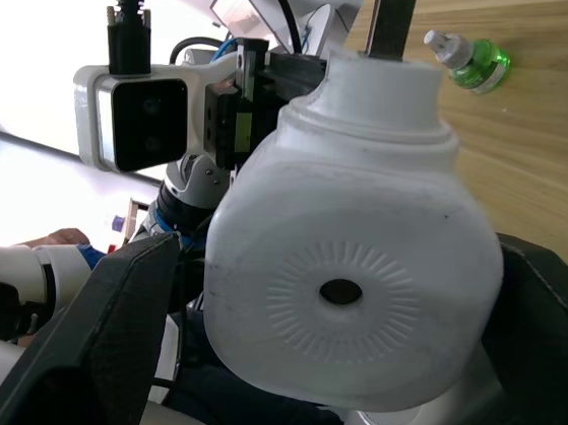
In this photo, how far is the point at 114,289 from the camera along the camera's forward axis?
0.070 m

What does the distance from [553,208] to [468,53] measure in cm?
15.2

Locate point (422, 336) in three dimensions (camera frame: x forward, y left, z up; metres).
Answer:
(0.081, -0.028, -0.025)

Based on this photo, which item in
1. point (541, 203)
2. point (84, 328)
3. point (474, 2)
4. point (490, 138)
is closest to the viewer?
point (84, 328)

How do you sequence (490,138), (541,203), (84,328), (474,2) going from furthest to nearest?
(474,2)
(490,138)
(541,203)
(84,328)

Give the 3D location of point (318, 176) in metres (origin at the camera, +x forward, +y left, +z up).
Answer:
(0.070, -0.006, 0.006)

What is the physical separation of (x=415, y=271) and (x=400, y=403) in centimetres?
3.6

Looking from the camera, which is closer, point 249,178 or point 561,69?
point 249,178

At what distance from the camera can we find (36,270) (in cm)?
28.4

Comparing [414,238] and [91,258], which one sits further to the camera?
[91,258]

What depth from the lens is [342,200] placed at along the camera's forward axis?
6.9cm

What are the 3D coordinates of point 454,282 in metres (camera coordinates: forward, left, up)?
(0.073, -0.032, -0.013)

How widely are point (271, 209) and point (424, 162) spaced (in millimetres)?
29

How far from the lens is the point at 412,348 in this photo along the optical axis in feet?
0.271

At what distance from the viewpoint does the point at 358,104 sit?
0.230 ft

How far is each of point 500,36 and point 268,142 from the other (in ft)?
1.220

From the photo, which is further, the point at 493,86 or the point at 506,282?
the point at 493,86

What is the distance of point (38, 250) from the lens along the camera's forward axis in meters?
0.299

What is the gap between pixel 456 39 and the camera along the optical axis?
330 mm

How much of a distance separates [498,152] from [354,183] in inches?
12.19

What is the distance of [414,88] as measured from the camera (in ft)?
0.223

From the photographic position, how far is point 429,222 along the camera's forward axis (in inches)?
2.74

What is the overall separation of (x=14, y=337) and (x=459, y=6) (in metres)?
0.521
